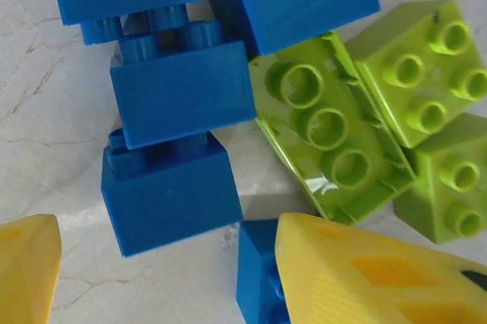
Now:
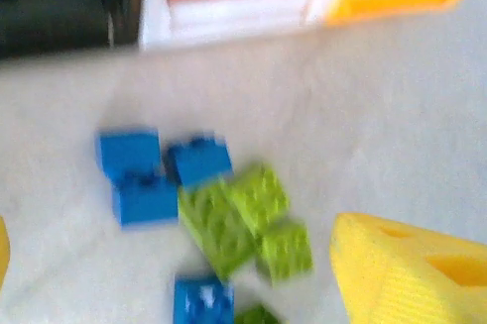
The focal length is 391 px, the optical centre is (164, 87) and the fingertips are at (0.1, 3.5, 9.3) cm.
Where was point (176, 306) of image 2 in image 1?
[242, 273]
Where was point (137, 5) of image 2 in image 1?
out of view
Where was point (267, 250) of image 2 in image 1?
[430, 180]
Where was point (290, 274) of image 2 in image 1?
[479, 226]
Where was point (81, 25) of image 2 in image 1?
out of view
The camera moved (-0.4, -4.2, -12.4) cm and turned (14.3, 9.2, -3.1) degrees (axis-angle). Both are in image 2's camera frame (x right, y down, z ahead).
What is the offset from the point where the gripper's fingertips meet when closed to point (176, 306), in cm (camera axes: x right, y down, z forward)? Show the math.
Same point in image 1: (242, 273)
Lens distortion: small
Corrected for the turn = (242, 273) rotated by (-14.3, -9.2, 3.1) degrees = (171, 410)
Parallax in y = 410 − 306 = 104 px
Pixels from centre = 410 − 87 = 323 px
Depth = (focal length × move down − pixels from centre × move ahead) / parallax = (391 × (-4.2) − 323 × (-12.4)) / 104 = (-1642.2 − (-4005.2)) / 104 = 2363 / 104 = 22.7 cm
Right of the camera = (x − centre x) × depth / focal length = (176 − 164) × 22.7 / 391 = 0.7 cm
Down from the camera = (y − centre y) × depth / focal length = (306 − 87) × 22.7 / 391 = 12.7 cm
From the fingertips = (right, down, depth) − fingertips = (0.7, 12.7, 22.7) − (0.1, 3.5, 9.3) = (0.6, 9.2, 13.4) cm
Between the fingers? no
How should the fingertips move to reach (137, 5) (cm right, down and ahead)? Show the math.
Same point in image 1: out of view, so can't triangulate
Estimated depth ≈ 19.2 cm
Right of the camera = (x − centre x) × depth / focal length = (137 − 164) × 19.2 / 391 = -1.3 cm
Down from the camera = (y − centre y) × depth / focal length = (5 − 87) × 19.2 / 391 = -4.0 cm
From the fingertips = (right, down, depth) − fingertips = (-1.3, -4.0, 19.2) − (0.1, 3.5, 9.3) = (-1.4, -7.5, 9.9) cm
Between the fingers? no
